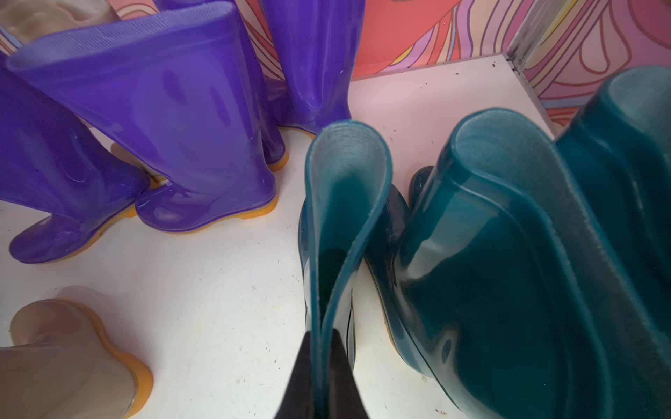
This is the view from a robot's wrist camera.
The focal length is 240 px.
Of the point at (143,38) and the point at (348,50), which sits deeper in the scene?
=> point at (348,50)
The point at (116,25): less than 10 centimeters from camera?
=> no
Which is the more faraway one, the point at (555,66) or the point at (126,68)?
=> point at (555,66)
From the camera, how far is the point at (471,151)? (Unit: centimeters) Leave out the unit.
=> 11.6
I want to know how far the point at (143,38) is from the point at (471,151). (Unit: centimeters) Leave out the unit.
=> 24.8
